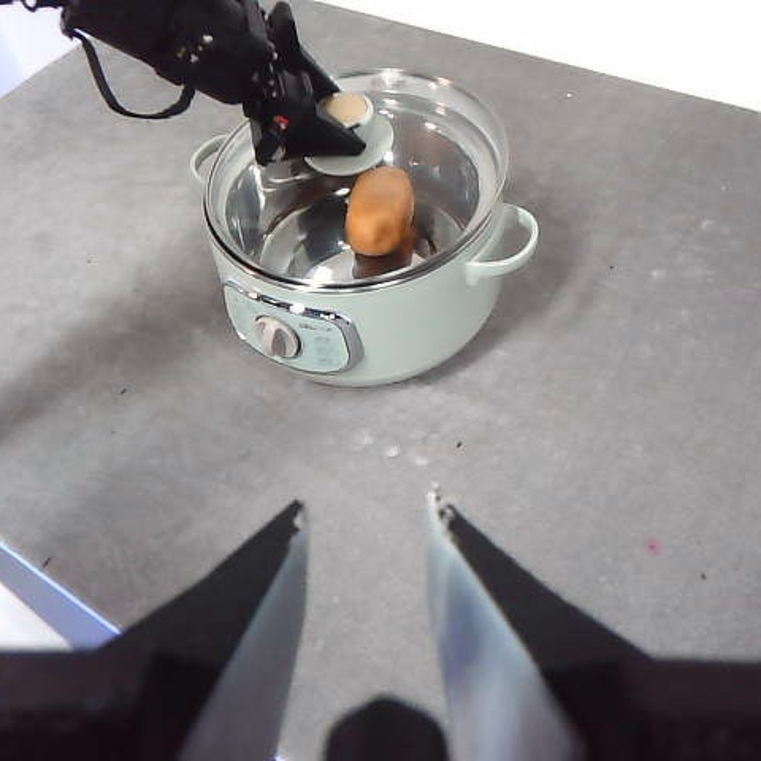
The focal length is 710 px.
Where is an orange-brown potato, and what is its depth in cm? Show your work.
Position in the image: (381, 211)
Edge pixels: (347, 211), (411, 211)
Apparent size = 411 − 347 = 64 px
Physical size ≈ 5.3 cm
Depth = focal length × physical size ÷ apparent size = 710 × 5.3 ÷ 64 = 58.8 cm
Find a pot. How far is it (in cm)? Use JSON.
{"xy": [397, 333], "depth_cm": 53.7}
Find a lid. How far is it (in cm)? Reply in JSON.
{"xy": [444, 143], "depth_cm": 59.3}
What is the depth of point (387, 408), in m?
0.596
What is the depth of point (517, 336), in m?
0.626
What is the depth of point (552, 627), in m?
0.086
